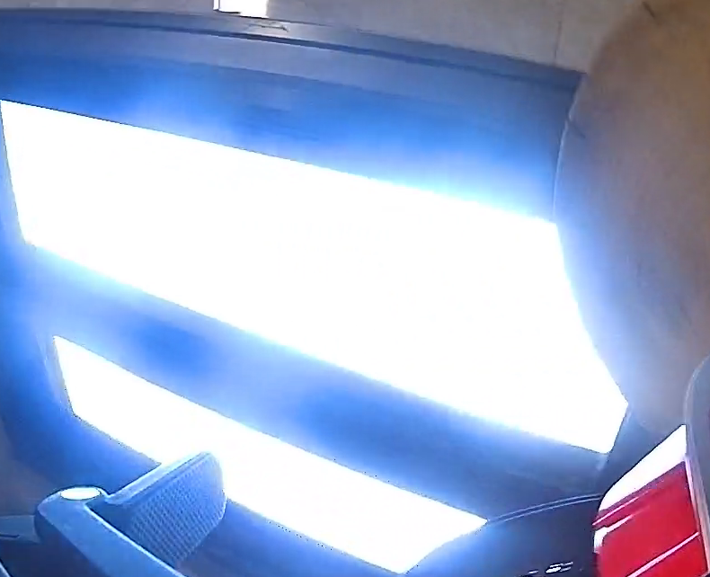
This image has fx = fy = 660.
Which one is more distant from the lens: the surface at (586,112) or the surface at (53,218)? The surface at (53,218) is the farther one.
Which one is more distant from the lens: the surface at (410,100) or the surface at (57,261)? The surface at (57,261) is the farther one.
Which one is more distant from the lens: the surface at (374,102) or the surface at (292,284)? The surface at (292,284) is the farther one.
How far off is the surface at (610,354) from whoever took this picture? It's 51.6 centimetres away.
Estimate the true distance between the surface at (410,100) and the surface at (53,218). ~70.4 centimetres
